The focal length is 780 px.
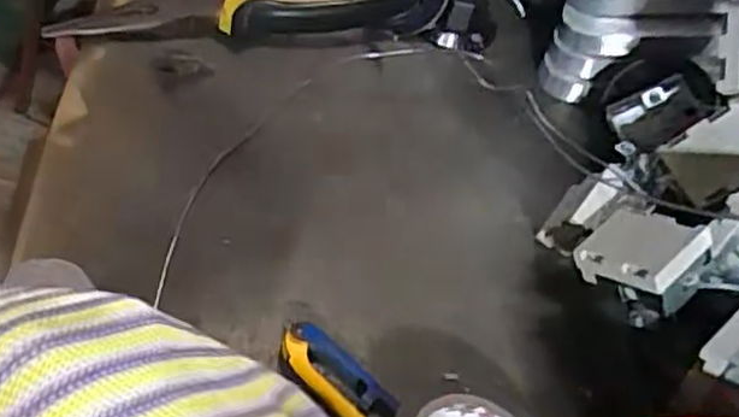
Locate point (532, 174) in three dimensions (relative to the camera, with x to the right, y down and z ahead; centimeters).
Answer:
(7.6, -1.6, 40.3)

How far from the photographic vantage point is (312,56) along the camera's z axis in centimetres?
41.0

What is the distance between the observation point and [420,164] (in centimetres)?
38.4

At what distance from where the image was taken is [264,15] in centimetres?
40.9

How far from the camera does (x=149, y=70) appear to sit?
1.257ft

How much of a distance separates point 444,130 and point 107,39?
17.6 centimetres

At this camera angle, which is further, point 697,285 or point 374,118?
point 374,118

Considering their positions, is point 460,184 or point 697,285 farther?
point 460,184

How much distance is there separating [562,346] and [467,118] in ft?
0.42

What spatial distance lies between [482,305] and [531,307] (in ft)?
0.08

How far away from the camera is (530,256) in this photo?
0.36 metres

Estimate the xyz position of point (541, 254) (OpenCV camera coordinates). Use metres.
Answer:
(0.072, 0.021, 0.363)

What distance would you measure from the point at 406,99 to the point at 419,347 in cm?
14.3

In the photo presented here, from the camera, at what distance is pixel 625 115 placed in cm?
39.5

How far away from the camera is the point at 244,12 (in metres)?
0.40

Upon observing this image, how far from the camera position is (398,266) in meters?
0.35

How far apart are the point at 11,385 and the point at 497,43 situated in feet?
1.23

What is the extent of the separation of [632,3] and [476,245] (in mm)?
145

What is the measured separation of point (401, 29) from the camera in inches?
16.91

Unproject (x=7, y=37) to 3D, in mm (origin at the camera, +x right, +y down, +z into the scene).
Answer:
(-681, -322, 1378)
